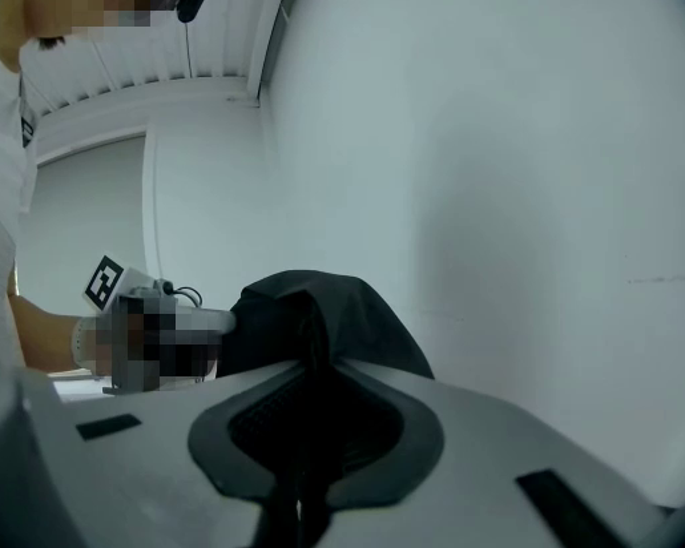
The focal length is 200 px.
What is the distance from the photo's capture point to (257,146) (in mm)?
1307

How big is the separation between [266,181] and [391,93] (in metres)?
1.223

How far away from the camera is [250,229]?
51.23 inches

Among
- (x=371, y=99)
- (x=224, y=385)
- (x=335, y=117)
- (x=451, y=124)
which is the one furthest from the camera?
(x=335, y=117)

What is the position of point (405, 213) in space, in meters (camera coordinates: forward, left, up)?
(0.453, -0.149, 0.140)

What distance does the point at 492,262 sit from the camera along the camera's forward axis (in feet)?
0.989

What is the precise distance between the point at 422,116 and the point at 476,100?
0.124 metres

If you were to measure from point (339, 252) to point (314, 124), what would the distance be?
1.853 ft

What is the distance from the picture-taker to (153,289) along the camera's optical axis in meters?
0.197

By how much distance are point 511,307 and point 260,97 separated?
2.068m

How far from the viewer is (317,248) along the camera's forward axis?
0.909 metres

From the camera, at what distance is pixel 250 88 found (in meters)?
1.150

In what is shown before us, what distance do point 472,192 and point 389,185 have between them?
21.9 centimetres

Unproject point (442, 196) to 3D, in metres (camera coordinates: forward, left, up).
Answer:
(0.357, -0.198, 0.148)

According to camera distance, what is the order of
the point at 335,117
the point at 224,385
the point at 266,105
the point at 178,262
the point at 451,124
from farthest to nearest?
1. the point at 266,105
2. the point at 178,262
3. the point at 335,117
4. the point at 451,124
5. the point at 224,385

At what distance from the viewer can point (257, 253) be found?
4.351 feet

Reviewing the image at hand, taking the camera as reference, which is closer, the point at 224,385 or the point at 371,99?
the point at 224,385

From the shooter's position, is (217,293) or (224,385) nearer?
(224,385)

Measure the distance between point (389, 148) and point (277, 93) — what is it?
4.200 feet

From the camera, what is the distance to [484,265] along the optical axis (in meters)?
0.316

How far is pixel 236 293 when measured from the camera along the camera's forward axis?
1.270 meters

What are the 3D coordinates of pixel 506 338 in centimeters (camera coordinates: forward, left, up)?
(29.8, -28.5, -11.8)

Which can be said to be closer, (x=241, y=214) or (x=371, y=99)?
(x=371, y=99)
